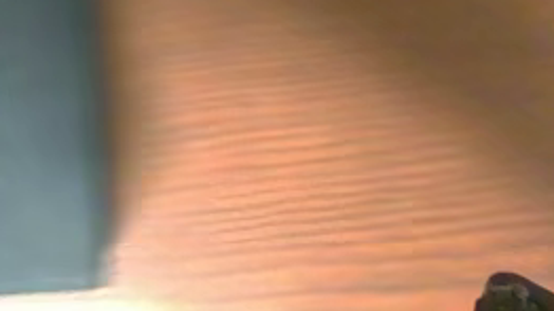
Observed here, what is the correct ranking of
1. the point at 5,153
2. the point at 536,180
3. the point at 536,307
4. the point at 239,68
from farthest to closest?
the point at 536,180
the point at 239,68
the point at 5,153
the point at 536,307

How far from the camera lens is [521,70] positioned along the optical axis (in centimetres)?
32.8

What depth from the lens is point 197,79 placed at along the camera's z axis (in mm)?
300

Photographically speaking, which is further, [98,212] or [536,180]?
[536,180]

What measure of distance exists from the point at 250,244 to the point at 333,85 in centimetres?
7.8

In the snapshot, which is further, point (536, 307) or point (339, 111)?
point (339, 111)

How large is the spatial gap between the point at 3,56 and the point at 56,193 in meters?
0.07

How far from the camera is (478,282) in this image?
1.057ft

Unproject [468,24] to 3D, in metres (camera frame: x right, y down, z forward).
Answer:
(0.083, -0.059, 0.324)

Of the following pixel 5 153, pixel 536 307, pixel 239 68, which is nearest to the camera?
pixel 536 307

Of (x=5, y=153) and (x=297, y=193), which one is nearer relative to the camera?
(x=5, y=153)

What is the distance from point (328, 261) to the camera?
0.31 metres

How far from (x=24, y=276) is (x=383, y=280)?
153 millimetres

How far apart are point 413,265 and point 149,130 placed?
0.416ft

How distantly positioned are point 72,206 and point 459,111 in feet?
0.57

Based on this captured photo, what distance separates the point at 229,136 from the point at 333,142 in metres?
0.04

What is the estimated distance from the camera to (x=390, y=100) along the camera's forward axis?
0.32 m

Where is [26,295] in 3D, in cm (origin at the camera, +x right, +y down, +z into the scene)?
(-10.6, 6.0, 28.4)

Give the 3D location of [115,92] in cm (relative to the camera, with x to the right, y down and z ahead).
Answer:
(-7.0, -2.7, 29.2)

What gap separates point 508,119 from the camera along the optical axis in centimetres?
32.6

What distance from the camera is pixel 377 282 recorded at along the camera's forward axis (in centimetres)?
31.4

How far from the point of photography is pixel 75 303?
0.945 ft

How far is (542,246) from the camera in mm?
328
